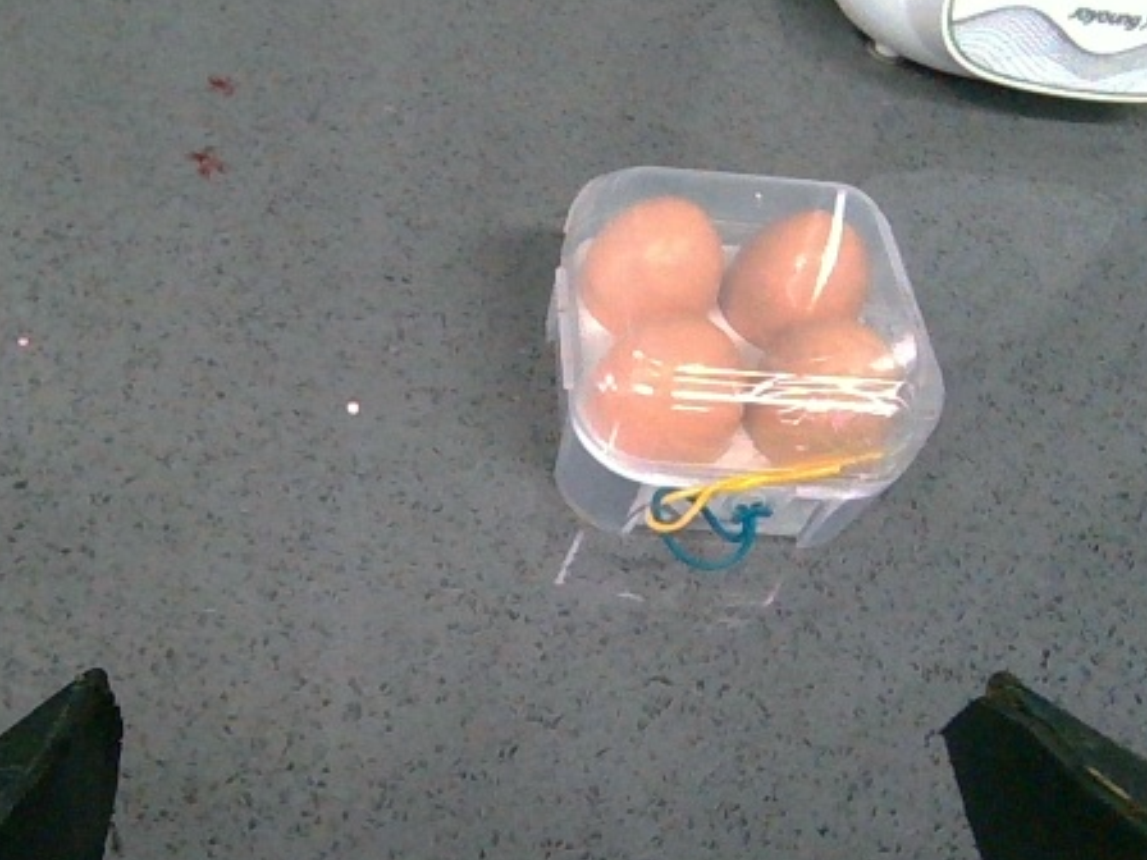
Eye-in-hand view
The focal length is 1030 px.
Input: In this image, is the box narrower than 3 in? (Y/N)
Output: N
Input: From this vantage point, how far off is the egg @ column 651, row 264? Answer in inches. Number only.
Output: 11.3
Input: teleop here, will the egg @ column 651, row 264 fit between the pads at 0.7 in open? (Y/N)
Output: N
